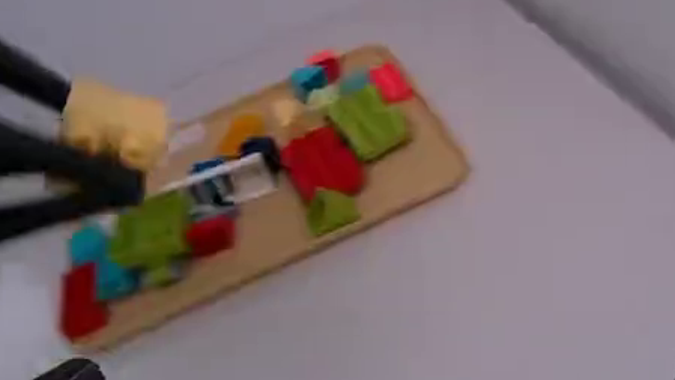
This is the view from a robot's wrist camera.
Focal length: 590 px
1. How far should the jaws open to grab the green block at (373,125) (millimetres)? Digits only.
55
